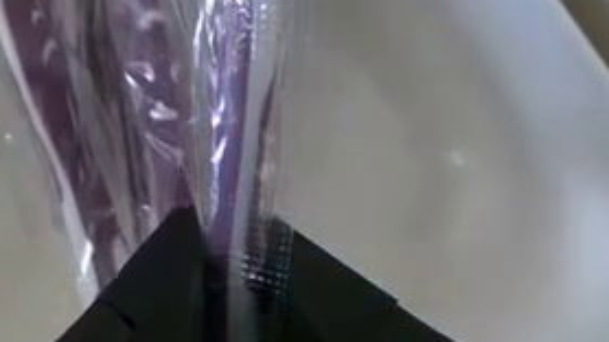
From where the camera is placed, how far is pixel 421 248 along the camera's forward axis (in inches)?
7.83

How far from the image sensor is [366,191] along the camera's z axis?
19.4cm

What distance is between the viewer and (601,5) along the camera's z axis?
0.384ft

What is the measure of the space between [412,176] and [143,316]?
134mm

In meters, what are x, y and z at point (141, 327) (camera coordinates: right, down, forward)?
(-0.016, 0.015, 0.068)

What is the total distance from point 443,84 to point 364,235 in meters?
0.045

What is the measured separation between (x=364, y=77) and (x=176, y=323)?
0.125 m

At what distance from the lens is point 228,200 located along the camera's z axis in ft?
0.294

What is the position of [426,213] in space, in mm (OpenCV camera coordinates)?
(31, 11, 198)

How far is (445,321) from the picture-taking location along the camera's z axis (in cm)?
19.0

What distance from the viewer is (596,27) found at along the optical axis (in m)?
0.120

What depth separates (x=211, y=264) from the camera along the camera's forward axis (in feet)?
0.301

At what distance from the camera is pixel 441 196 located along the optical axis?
196 mm

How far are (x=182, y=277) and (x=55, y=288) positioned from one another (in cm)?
10.4

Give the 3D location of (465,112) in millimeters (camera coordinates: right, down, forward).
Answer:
(38, -14, 181)

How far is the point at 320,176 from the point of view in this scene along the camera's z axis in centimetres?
18.9

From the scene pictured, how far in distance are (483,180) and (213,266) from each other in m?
0.108
